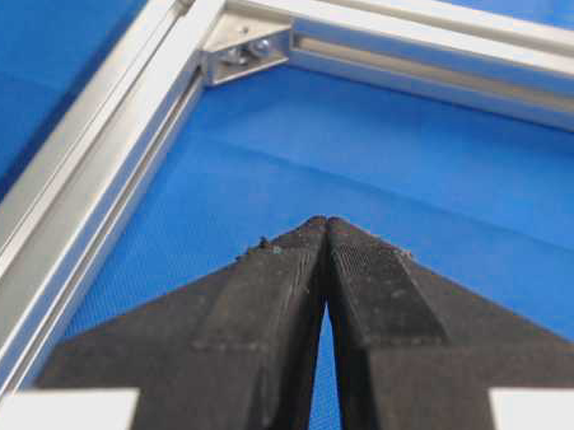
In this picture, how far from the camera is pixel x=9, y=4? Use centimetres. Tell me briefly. The estimated depth of pixel x=9, y=4 from the camera is 37 centimetres.
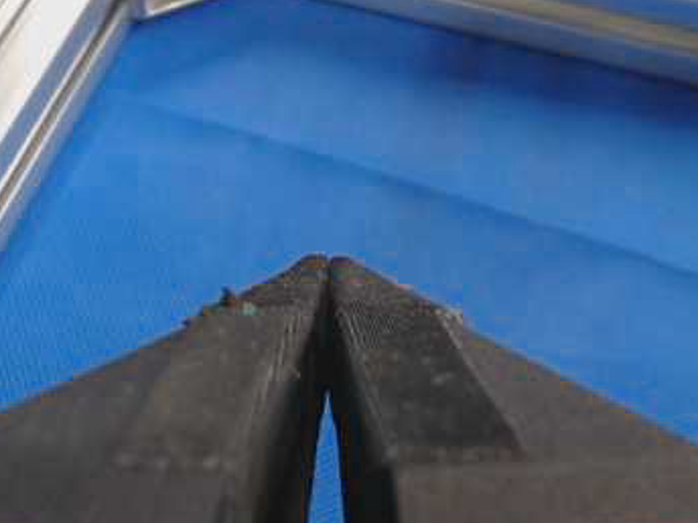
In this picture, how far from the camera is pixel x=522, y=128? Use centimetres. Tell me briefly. The estimated depth of pixel x=522, y=128 from the camera is 32 centimetres.
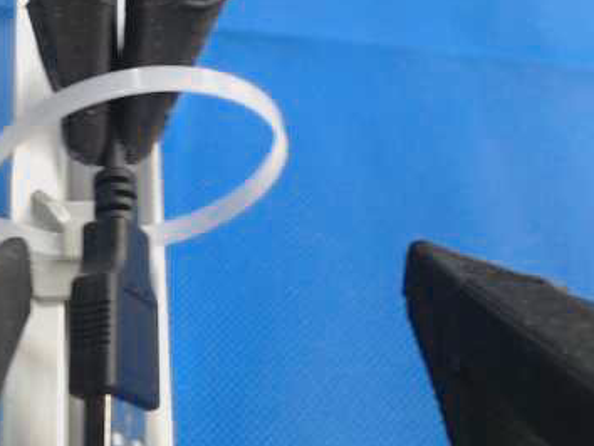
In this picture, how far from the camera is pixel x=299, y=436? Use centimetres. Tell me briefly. The estimated depth of pixel x=299, y=436 from the camera is 22 centimetres.
